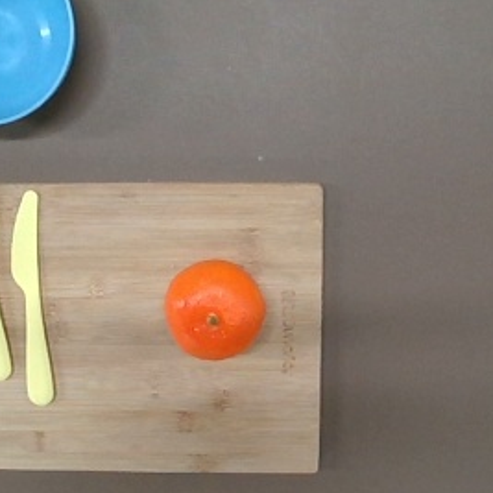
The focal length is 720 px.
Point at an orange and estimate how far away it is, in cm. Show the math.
Pixel: (213, 305)
Edges: (192, 265), (237, 354)
Size in pixels = sqrt((237 - 192)**2 + (354 - 265)**2) = 100 px
Physical size ~ 7.4 cm
Depth = focal length * physical size / size in pixels = 720 * 7.4 / 100 = 53.3 cm
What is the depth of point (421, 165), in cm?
56.2
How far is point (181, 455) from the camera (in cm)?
59.5
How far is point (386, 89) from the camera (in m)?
0.554
